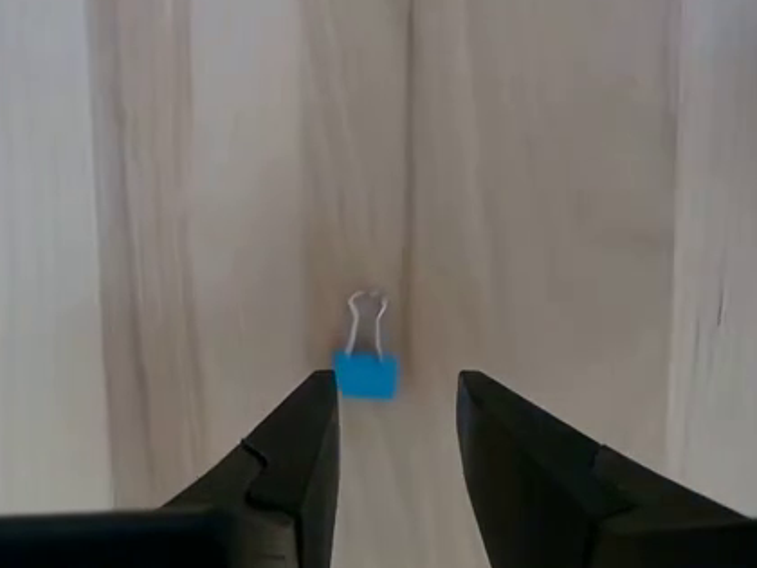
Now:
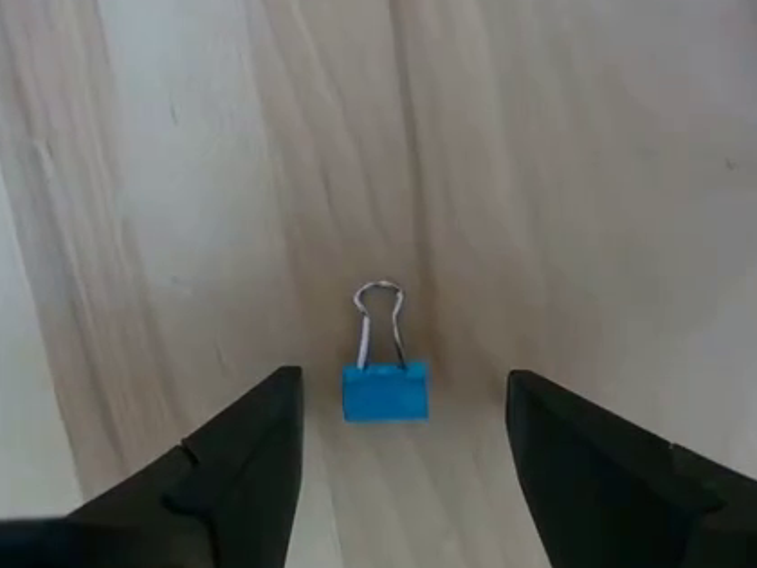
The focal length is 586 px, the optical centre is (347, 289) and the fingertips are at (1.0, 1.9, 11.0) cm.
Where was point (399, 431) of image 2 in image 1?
[368, 407]
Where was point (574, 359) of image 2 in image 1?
[509, 361]
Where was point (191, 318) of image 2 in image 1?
[226, 309]
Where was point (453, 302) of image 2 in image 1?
[423, 313]
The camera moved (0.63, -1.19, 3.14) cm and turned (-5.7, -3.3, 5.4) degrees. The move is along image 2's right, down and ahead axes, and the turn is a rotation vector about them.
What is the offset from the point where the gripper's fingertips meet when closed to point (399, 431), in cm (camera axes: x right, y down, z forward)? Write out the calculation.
Same point in image 1: (368, 407)
Lens distortion: small
Corrected for the turn = (368, 407) rotated by (5.7, 3.3, -5.4) degrees = (410, 344)
Parallax in y = 344 - 431 = -87 px
Pixels from centre = 344 - 289 = 55 px
Depth = (focal length × move down - pixels from centre × move ahead) / parallax = (586 × (-1.19) - 55 × 3.14) / (-87) = (-697.34 - 172.7) / (-87) = -870.04 / (-87) = 10.0 cm
Right of the camera = (x - centre x) × depth / focal length = (399 - 347) × 10.0 / 586 = 0.9 cm
Down from the camera = (y - centre y) × depth / focal length = (431 - 289) × 10.0 / 586 = 2.4 cm
From the fingertips = (right, down, depth) - fingertips = (0.9, 2.4, 10.0) - (1.0, 1.9, 11.0) = (-0.1, 0.5, -1.0) cm
Would closing now pinch that exact spot? yes
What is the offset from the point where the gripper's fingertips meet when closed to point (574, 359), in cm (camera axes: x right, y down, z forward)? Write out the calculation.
Same point in image 1: (509, 361)
Lens distortion: small
Corrected for the turn = (509, 361) rotated by (5.7, 3.3, -5.4) degrees = (548, 286)
Parallax in y = 286 - 359 = -73 px
Pixels from centre = 286 - 289 = -3 px
Depth = (focal length × move down - pixels from centre × move ahead) / parallax = (586 × (-1.19) - (-3) × 3.14) / (-73) = (-697.34 - (-9.42)) / (-73) = -687.92 / (-73) = 9.4 cm
Right of the camera = (x - centre x) × depth / focal length = (574 - 347) × 9.4 / 586 = 3.6 cm
Down from the camera = (y - centre y) × depth / focal length = (359 - 289) × 9.4 / 586 = 1.1 cm
From the fingertips = (right, down, depth) - fingertips = (3.6, 1.1, 9.4) - (1.0, 1.9, 11.0) = (2.6, -0.8, -1.6) cm
Would closing now pinch that exact spot? maybe
